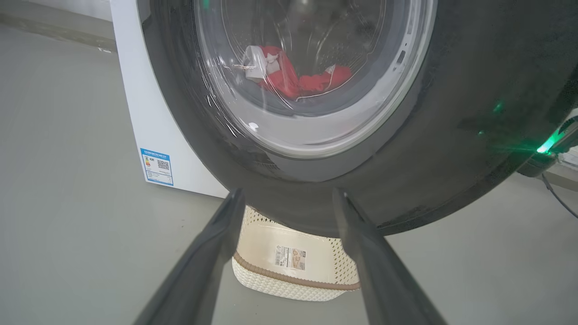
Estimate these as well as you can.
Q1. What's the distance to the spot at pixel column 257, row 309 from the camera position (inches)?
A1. 18.2 in

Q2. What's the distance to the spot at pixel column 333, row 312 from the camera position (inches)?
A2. 19.6 in

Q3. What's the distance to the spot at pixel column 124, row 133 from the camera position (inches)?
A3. 28.1 in

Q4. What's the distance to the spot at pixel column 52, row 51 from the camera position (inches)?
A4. 37.5 in

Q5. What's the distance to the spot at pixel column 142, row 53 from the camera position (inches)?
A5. 14.3 in

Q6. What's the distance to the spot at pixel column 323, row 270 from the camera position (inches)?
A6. 22.0 in

